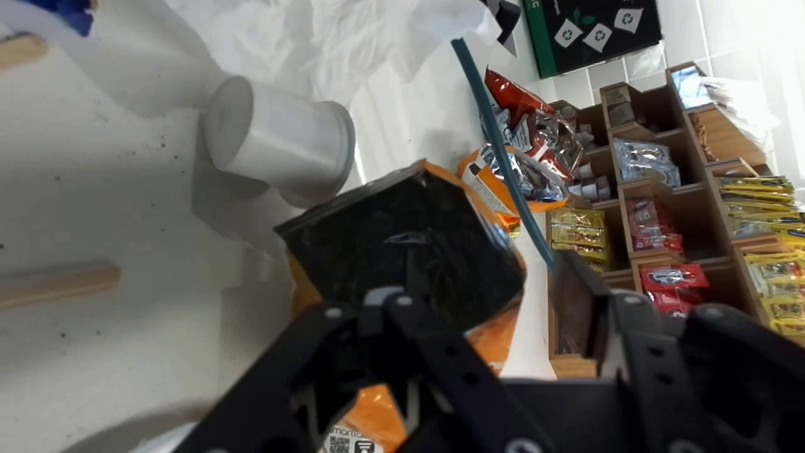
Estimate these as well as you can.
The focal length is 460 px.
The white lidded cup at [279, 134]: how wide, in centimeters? 3.5
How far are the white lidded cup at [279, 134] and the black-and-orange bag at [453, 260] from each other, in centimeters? 7.9
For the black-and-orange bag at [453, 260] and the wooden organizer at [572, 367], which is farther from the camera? wooden organizer
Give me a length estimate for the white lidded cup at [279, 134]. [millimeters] 59
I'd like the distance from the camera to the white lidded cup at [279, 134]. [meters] 0.170
